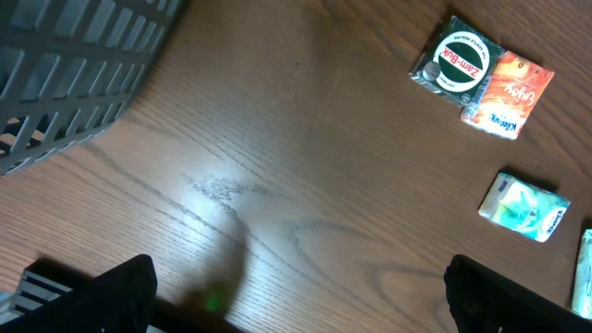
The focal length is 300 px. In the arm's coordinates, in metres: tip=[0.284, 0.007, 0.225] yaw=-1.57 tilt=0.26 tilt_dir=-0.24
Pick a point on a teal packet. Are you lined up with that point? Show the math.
Teal packet: at (521, 207)
Spot straight below the gripper: (284, 154)
Offset right in the picture ~ 0.253 m
Offset up in the picture ~ -0.052 m
Picture right, in the arm's axes = (cos(yaw), sin(yaw)) = (cos(-1.57), sin(-1.57)) = (0.001, -1.000)
Picture up, in the arm's axes = (-sin(yaw), cos(yaw)) = (1.000, 0.001)
Move = offset right * picture right + offset up * picture up = 0.253 * (0.001, -1.000) + (-0.052) * (1.000, 0.001) = (-0.052, -0.253) m
Target = tip + move = (0.284, 0.007) + (-0.052, -0.253) = (0.232, -0.246) m
Distance to move = sqrt((-0.052)**2 + (-0.253)**2) = 0.258 m
Lined up (within 0.02 m)? 0.258 >= 0.02, so no
